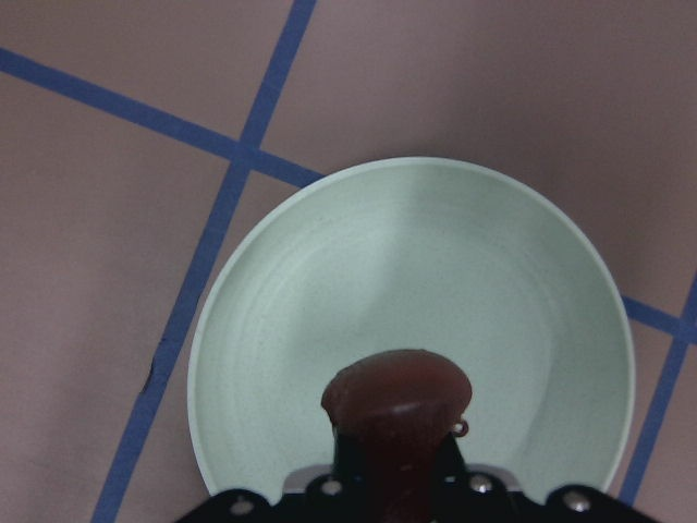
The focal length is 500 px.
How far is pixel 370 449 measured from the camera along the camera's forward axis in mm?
133

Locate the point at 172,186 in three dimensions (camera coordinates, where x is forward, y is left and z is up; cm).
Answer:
(23.2, 8.3, 3.4)

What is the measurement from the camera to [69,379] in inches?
8.94

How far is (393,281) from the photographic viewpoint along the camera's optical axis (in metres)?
0.243

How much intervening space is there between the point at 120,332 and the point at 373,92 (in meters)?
0.163

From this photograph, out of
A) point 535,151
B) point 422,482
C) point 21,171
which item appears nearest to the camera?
point 422,482

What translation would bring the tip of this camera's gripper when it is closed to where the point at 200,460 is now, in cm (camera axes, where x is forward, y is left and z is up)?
(4.7, 7.4, -2.4)

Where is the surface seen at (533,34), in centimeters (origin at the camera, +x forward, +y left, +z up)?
(25.4, -9.1, 11.4)

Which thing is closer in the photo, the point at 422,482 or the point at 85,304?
the point at 422,482

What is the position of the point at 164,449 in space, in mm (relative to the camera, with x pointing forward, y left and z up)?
(232, 87, -87)

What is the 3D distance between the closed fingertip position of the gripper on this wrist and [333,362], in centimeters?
8.2

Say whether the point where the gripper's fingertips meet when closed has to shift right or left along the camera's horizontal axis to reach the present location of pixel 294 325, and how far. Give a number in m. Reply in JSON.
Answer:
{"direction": "left", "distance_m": 0.039}

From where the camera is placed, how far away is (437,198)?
236mm

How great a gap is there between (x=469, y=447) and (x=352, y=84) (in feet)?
0.611

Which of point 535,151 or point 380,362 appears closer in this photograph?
point 380,362

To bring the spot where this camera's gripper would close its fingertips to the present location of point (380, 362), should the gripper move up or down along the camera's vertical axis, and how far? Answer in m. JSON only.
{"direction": "up", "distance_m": 0.028}

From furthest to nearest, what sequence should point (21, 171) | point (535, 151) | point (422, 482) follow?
1. point (535, 151)
2. point (21, 171)
3. point (422, 482)

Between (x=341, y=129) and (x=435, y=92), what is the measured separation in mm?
50

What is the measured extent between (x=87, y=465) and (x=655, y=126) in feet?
1.064

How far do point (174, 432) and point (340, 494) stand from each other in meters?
0.149

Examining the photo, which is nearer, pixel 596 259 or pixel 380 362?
pixel 380 362

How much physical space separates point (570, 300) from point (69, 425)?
9.46 inches

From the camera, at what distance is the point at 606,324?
236mm

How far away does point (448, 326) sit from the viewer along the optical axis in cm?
24.7

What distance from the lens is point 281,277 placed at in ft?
0.763

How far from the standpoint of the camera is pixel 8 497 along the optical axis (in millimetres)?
224

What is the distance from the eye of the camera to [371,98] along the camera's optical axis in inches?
9.59
